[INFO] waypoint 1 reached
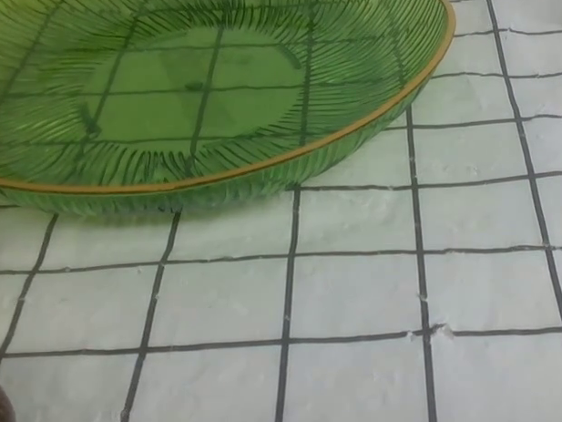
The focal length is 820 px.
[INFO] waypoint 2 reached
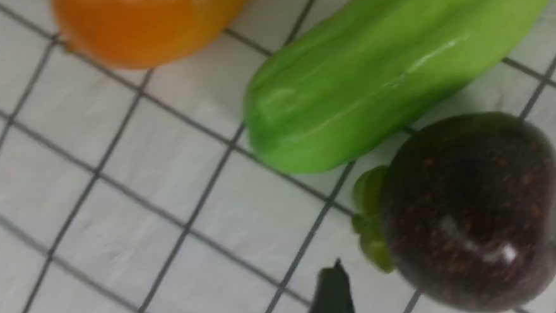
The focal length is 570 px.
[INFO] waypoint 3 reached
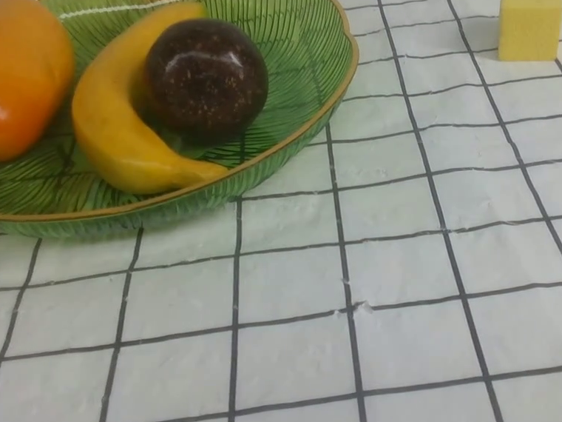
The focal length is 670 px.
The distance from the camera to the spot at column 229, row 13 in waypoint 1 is 45.4 cm.
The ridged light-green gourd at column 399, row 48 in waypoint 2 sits 19.1 cm from the camera.
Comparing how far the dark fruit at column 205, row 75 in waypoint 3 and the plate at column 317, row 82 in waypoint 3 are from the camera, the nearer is the dark fruit.
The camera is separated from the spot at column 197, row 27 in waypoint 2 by 21.0 cm.
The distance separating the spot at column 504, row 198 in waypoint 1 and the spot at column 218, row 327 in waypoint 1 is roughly 12.2 cm.
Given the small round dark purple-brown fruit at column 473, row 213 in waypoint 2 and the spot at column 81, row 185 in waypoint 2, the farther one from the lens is the spot at column 81, row 185 in waypoint 2.
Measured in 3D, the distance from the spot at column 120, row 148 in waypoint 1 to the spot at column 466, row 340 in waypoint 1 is 18.0 cm.
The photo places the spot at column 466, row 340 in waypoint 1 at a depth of 26.9 cm.
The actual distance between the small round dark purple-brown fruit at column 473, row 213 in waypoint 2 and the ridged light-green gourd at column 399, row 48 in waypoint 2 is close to 6.0 cm.
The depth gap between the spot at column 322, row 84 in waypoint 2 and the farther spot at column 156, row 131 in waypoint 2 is 5.7 cm.
